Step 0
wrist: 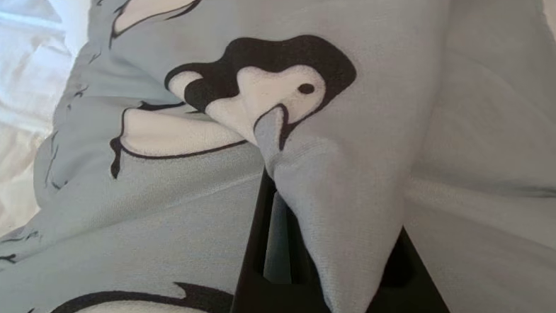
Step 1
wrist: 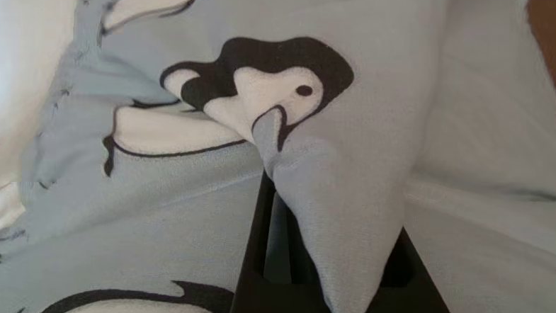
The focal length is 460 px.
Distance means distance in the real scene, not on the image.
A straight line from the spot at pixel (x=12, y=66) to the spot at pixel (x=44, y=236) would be 74.7 centimetres long.
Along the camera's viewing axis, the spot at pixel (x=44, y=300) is 11.8 centimetres out.
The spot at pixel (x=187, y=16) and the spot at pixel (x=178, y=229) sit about 9.2 centimetres from each other.
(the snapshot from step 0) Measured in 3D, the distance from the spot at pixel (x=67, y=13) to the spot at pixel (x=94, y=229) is 82.6 centimetres.
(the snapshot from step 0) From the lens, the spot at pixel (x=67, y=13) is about 84.0 centimetres away.
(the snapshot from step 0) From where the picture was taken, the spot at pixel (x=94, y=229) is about 13.7 centimetres away.
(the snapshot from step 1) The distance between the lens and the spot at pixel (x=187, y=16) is 18.0 centimetres.
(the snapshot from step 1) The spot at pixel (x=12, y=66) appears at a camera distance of 77.1 centimetres.
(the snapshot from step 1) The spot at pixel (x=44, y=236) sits 14.7 centimetres from the camera.
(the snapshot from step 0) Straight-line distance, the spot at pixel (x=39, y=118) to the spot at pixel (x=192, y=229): 78.3 centimetres.
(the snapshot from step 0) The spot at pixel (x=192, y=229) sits 12.4 centimetres from the camera.
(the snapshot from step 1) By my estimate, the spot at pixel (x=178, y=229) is 12.6 centimetres from the camera.
